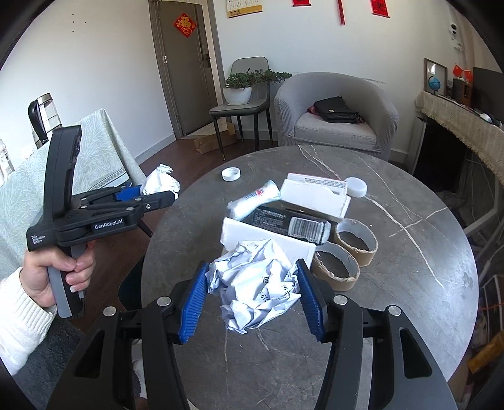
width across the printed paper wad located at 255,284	4.5 centimeters
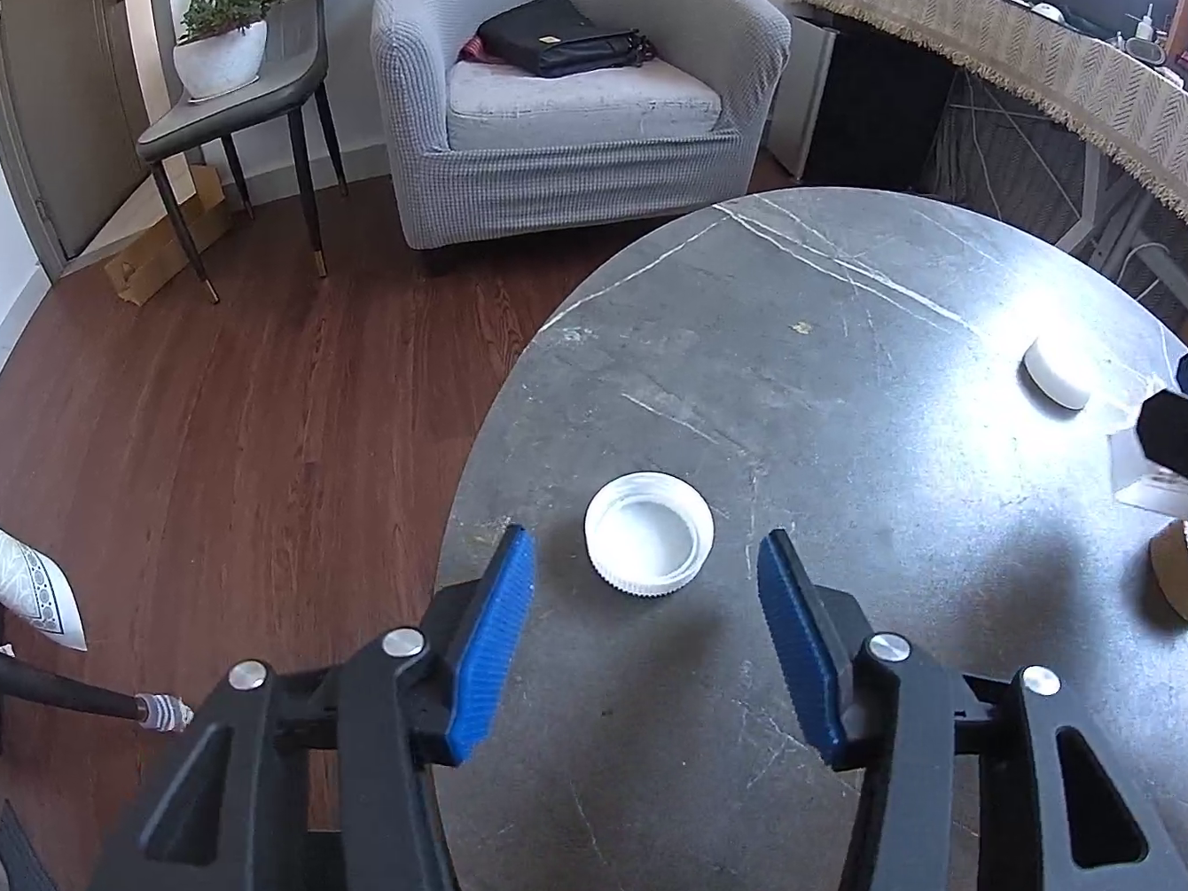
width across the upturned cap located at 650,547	3.2 centimeters
